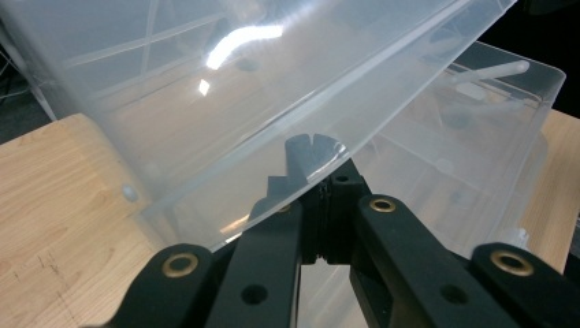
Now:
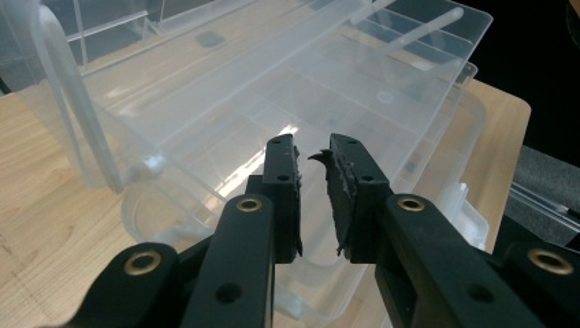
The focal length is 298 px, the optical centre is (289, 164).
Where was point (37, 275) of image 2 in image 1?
[79, 297]
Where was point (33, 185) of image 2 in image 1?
[80, 206]
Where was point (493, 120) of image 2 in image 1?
[551, 147]
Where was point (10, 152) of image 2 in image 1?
[63, 173]
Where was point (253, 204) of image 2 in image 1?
on the gripper
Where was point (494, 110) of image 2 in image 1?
[552, 134]
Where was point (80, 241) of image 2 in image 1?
[118, 264]
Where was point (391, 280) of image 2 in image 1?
on the gripper
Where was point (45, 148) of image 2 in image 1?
[93, 169]
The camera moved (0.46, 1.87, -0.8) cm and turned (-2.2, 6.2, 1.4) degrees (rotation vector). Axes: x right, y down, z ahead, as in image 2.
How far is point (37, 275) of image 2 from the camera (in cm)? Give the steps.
Same point in image 1: (79, 297)
Lens distortion: small
With the camera's turn undone = (79, 297) rotated by (2.2, -6.2, -1.4) degrees = (34, 300)
Parallax in y = 300 − 275 = 25 px
Pixels from centre = 300 − 164 = 136 px
Depth = (focal length × move down − pixels from centre × move ahead) ÷ parallax = (298 × 1.87 − 136 × (-0.8)) ÷ 25 = (557.26 − (-108.8)) ÷ 25 = 666.06 ÷ 25 = 26.6 cm
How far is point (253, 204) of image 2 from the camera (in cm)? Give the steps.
Same point in image 1: it moves with the camera, so can't triangulate
Depth ≈ 7.8 cm
